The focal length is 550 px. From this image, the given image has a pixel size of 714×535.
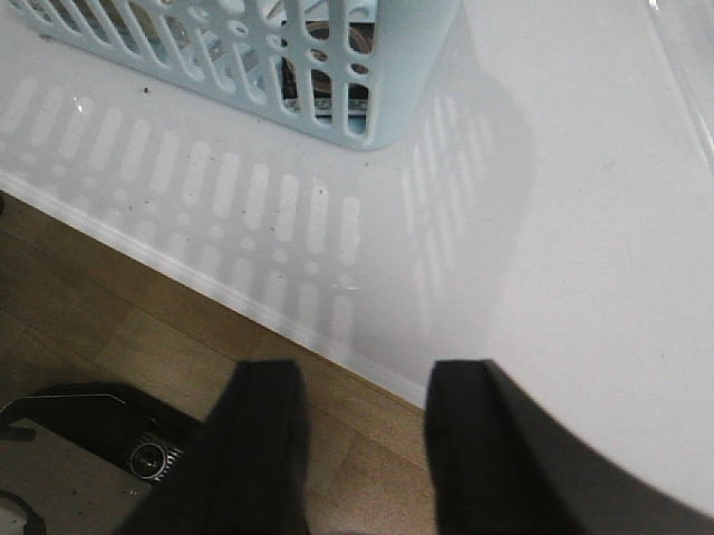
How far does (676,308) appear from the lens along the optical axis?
0.316m

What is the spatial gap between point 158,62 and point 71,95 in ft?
0.211

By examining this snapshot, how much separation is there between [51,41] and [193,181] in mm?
134

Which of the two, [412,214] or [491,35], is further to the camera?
[491,35]

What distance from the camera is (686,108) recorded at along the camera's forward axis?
36.0 cm

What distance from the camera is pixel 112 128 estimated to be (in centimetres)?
33.4

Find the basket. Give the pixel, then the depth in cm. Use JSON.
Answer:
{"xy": [374, 112], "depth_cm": 27.9}

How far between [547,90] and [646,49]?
3.14 inches

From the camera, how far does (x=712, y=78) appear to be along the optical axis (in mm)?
368

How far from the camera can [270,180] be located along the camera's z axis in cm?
32.8

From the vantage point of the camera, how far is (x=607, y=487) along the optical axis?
0.072 metres

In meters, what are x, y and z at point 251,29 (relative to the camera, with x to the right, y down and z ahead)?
(-0.045, -0.100, 0.247)

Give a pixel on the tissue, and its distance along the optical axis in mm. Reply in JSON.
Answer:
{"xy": [325, 67], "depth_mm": 254}

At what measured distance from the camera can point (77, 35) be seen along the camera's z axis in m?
0.325

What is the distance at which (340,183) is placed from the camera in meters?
0.330

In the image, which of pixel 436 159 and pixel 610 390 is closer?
pixel 610 390

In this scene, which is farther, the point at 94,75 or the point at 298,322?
the point at 94,75

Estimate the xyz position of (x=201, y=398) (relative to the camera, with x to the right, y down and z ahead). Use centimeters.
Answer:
(-28.9, 27.4, 105.0)

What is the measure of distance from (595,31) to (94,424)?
93.9 centimetres
